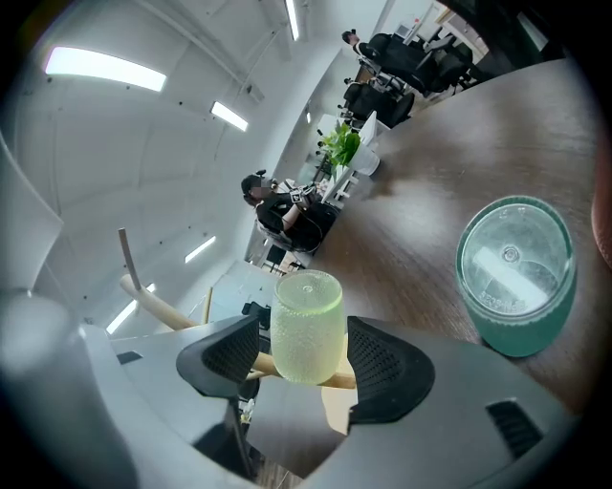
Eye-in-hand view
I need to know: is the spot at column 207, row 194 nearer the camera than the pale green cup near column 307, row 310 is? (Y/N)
N.
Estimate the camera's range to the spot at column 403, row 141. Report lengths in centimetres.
About 33.6 centimetres.
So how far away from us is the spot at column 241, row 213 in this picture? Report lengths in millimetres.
About 4550 millimetres.
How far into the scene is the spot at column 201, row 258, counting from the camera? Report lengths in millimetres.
About 4317 millimetres.
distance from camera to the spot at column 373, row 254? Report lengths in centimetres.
About 29.1 centimetres.
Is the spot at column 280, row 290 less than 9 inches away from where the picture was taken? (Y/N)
Y.
